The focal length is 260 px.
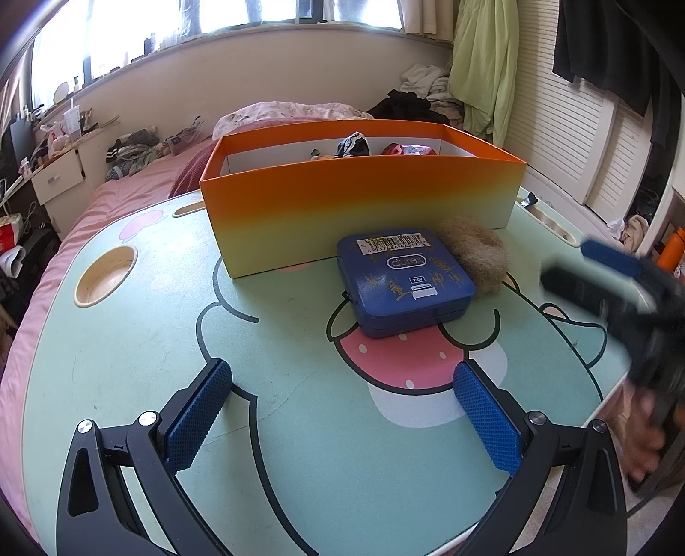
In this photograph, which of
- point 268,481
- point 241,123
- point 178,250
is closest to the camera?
point 268,481

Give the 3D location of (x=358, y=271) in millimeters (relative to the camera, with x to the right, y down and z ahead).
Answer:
(9, -8, 134)

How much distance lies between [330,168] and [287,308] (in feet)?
0.255

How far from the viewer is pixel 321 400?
0.106 metres

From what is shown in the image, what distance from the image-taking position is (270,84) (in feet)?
3.179

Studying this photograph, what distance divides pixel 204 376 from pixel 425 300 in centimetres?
10.3

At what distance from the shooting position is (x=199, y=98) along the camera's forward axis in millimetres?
906

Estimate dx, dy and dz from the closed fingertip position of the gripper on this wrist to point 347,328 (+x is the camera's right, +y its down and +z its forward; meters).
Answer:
(0.004, -0.013, 0.003)

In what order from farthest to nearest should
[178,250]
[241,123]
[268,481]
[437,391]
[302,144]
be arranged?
[241,123] → [302,144] → [178,250] → [437,391] → [268,481]

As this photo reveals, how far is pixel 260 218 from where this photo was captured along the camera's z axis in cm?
13.2

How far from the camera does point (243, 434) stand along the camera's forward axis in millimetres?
93

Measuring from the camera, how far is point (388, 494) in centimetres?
7.7

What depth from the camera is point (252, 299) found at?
14.6 centimetres

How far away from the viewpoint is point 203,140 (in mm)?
1047

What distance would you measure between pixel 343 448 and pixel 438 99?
1443 mm

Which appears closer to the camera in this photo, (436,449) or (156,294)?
(436,449)

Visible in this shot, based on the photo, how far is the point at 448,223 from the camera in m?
0.158

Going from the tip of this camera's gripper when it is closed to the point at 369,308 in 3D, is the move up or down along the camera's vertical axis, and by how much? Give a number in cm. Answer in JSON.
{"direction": "up", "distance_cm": 2.5}

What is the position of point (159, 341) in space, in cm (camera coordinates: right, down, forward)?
(-10.3, 3.1, 12.2)

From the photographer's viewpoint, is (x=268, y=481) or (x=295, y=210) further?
(x=295, y=210)

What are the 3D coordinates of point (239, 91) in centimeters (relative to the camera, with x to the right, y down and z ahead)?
(-49.6, -95.3, 95.1)

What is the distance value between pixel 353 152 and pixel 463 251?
4.17 inches

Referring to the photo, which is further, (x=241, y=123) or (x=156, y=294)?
(x=241, y=123)

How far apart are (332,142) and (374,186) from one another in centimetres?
12.4

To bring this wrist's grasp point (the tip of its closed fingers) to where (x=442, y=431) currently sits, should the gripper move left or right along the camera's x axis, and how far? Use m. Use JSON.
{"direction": "right", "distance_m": 0.044}

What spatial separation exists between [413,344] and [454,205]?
10.2cm

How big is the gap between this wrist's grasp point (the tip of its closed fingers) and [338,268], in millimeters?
57
